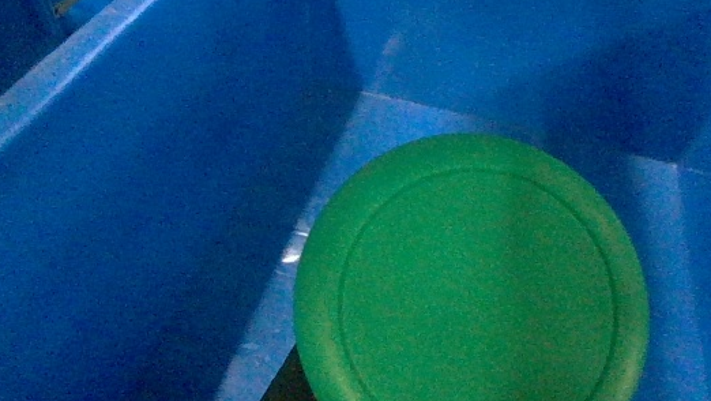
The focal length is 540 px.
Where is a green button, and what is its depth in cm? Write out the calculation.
Location: (470, 311)
Endpoints: (294, 314), (649, 314)
Size in pixels = 649 − 294 = 355 px
Physical size ≈ 4.2 cm
Depth = focal length × physical size / size in pixels = 540 × 4.2 / 355 = 6.4 cm
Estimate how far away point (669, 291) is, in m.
0.36
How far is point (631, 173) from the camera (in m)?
0.42
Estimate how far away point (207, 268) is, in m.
0.34
